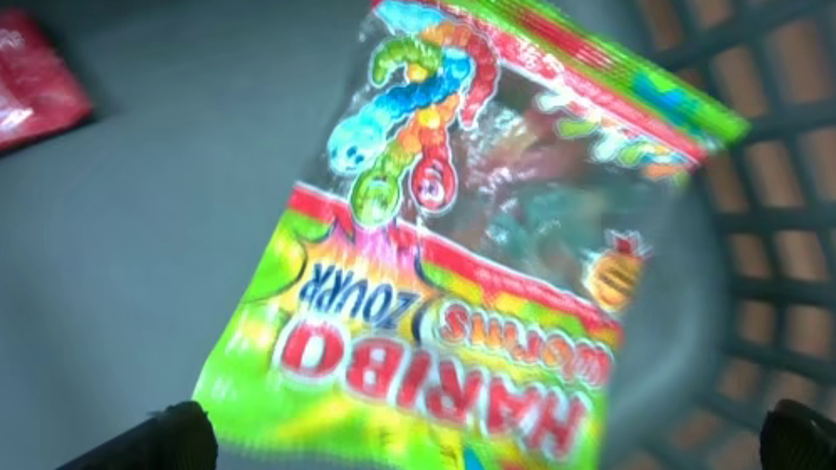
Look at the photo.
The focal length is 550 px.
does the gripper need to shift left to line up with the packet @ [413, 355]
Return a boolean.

True

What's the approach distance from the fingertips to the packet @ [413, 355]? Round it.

0.07 m.

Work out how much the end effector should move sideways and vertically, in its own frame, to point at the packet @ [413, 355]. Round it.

Left 0.03 m and down 0.04 m.

